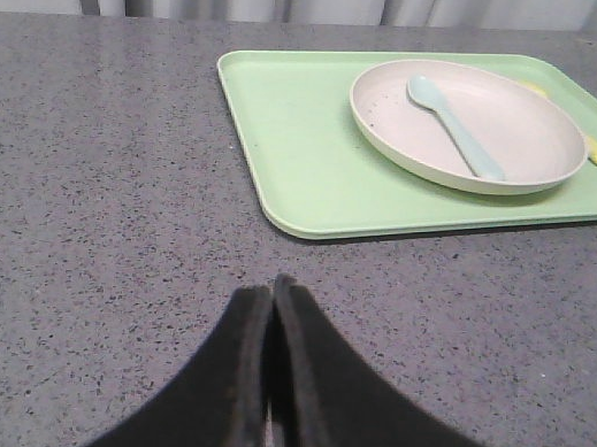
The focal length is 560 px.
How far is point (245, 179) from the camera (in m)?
0.414
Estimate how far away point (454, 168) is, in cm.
44.5
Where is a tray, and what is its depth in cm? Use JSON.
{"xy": [327, 186], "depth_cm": 41.7}
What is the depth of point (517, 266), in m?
0.377
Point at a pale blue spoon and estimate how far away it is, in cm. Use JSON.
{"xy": [423, 91], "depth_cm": 52.4}
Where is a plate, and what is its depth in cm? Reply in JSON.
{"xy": [528, 135], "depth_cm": 49.8}
